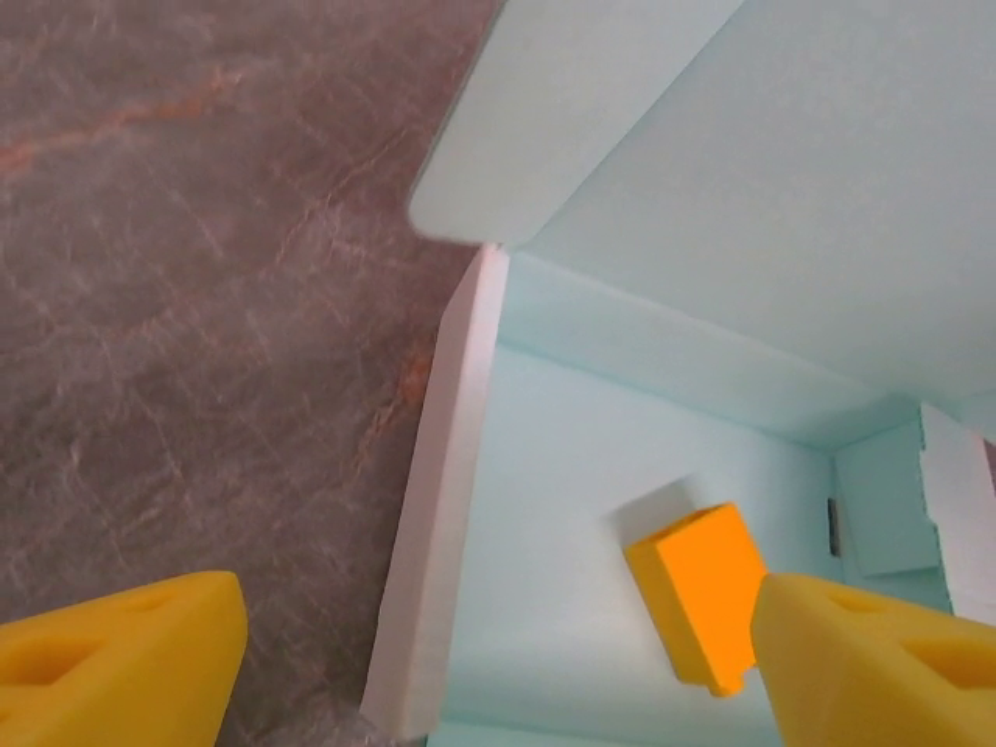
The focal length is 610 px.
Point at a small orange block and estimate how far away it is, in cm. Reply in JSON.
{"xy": [701, 571], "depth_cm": 16.3}
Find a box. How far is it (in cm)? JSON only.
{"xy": [724, 299], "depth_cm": 14.8}
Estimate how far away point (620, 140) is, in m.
0.108
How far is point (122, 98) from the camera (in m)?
0.162
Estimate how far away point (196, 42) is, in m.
0.177
